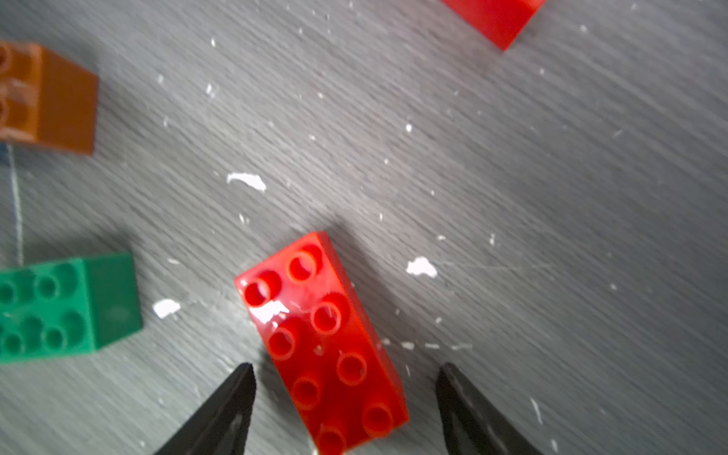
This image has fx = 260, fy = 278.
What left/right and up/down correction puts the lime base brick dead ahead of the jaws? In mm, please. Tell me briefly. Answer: Jog 97 mm left and 27 mm up.
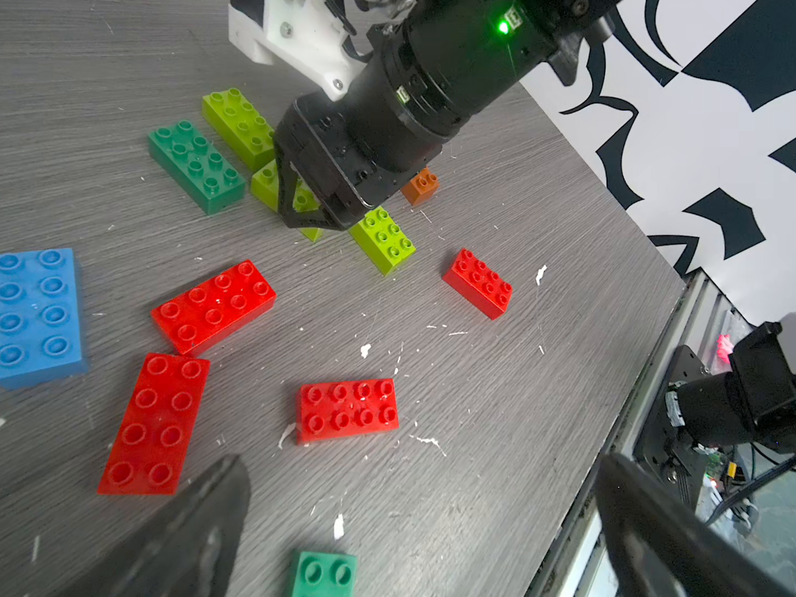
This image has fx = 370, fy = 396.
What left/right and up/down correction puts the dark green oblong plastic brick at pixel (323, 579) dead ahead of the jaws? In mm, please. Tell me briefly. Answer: Jog 47 mm left and 130 mm down.
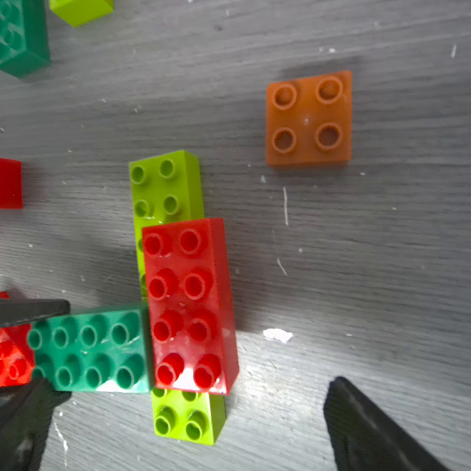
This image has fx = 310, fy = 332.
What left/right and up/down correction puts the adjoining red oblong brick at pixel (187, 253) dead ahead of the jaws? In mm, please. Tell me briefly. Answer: Jog 4 mm left and 22 mm up.
